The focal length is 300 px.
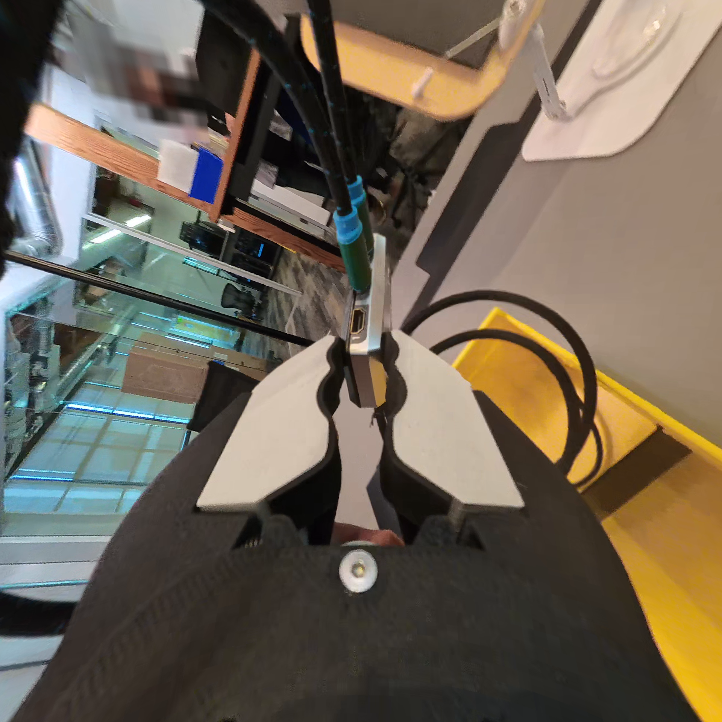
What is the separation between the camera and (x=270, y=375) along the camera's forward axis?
9.9 cm

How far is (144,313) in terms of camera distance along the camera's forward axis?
15.941ft

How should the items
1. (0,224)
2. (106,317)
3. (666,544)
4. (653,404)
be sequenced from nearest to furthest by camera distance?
(0,224) < (666,544) < (653,404) < (106,317)

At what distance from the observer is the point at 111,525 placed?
3.908 meters

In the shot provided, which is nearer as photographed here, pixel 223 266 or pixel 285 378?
pixel 285 378

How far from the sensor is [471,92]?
287 millimetres

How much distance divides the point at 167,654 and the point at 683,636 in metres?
0.328

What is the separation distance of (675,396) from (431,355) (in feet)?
0.857

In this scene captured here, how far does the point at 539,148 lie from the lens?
41.1 centimetres

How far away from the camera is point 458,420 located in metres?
0.082

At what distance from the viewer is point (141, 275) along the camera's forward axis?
4915 mm

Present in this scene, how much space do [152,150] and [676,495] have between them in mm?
4534

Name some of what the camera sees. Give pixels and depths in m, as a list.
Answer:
- bin [664,527]: 0.225 m
- table [625,254]: 0.295 m
- HDMI switch [367,312]: 0.131 m

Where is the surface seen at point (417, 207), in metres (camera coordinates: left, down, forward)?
(-0.374, -1.008, 1.987)

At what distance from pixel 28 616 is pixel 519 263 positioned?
1.700 feet

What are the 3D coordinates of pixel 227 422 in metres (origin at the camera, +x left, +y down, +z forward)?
(0.036, 0.017, 0.082)

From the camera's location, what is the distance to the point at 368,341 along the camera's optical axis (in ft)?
0.406

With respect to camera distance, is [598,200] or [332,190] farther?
[598,200]
